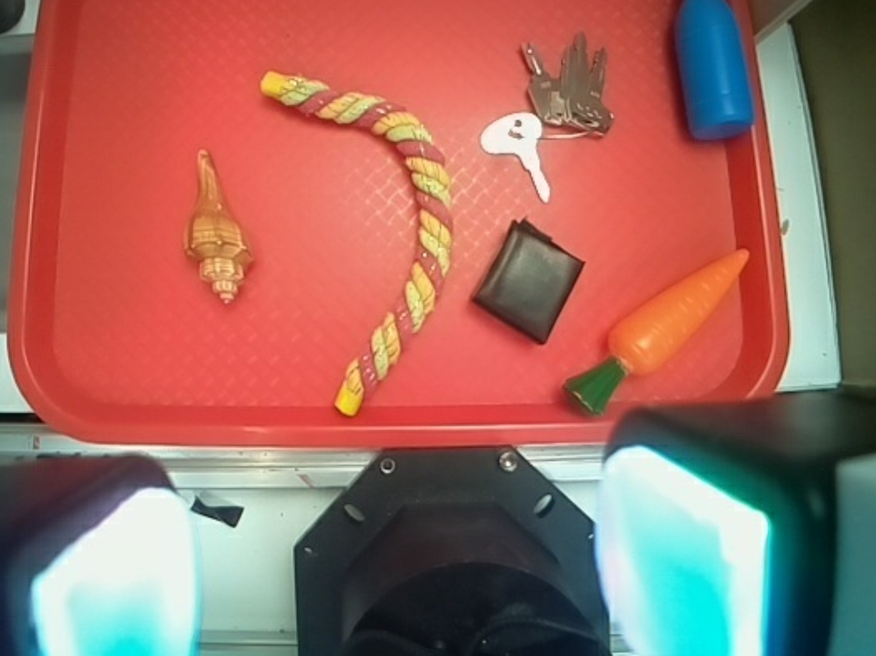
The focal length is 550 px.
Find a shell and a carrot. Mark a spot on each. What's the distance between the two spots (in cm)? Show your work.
Shell: at (215, 232), depth ~ 27.0 cm
Carrot: at (665, 330), depth ~ 26.9 cm
Difference across the image ~ 22.8 cm
Depth difference = 27.0 - 26.9 = 0.1 cm
Total distance = sqrt(difference across the image**2 + depth difference**2) = sqrt(22.8**2 + 0.1**2) = 22.8 cm
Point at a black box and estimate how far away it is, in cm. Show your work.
Position in the image: (528, 280)
Opposite edges: (507, 323), (550, 241)
Span in pixels = sqrt((550 - 507)**2 + (323 - 241)**2) = 93 px
Physical span ~ 4.7 cm
Depth = focal length * physical span / span in pixels = 550 * 4.7 / 93 = 27.8 cm
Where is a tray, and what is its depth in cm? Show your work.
Position in the image: (395, 417)
Opposite edges: (20, 177), (771, 177)
Span in pixels = 771 - 20 = 751 px
Physical span ~ 40.6 cm
Depth = focal length * physical span / span in pixels = 550 * 40.6 / 751 = 29.7 cm
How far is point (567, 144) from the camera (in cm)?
30.4
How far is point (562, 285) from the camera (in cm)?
27.3
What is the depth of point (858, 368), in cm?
29.9
